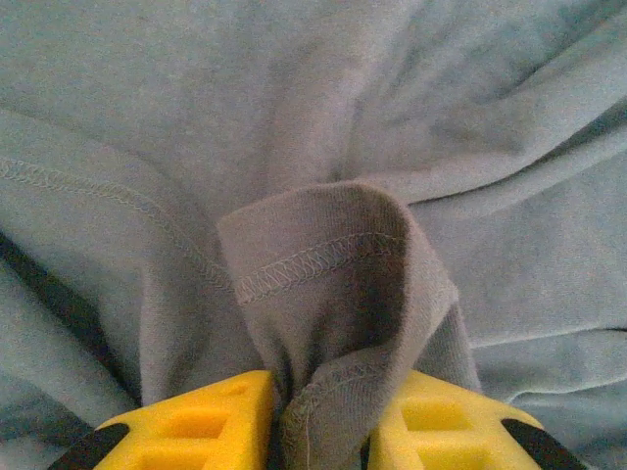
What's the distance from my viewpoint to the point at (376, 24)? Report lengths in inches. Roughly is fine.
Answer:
approximately 6 in
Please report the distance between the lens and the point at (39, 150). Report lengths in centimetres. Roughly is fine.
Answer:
approximately 14 cm
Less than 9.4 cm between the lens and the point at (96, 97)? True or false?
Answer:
false
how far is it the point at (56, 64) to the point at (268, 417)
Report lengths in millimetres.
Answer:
approximately 143 mm
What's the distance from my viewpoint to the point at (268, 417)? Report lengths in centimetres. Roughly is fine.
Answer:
approximately 9 cm
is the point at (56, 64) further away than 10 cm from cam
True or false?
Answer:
true
